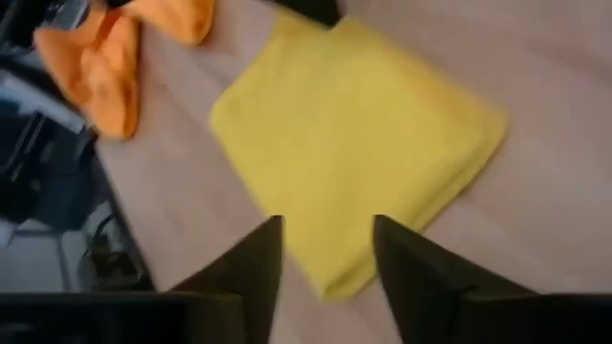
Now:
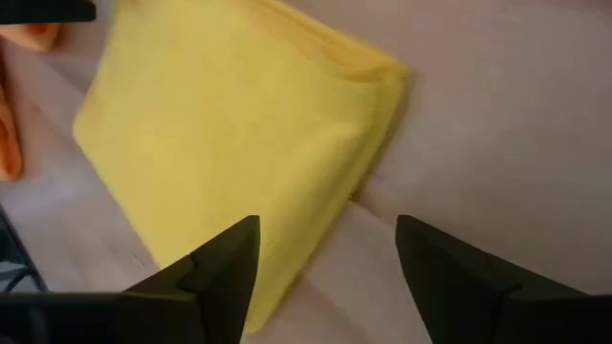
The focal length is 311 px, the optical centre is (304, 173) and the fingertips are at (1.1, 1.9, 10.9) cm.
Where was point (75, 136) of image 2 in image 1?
[209, 122]
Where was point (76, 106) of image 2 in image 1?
[213, 98]
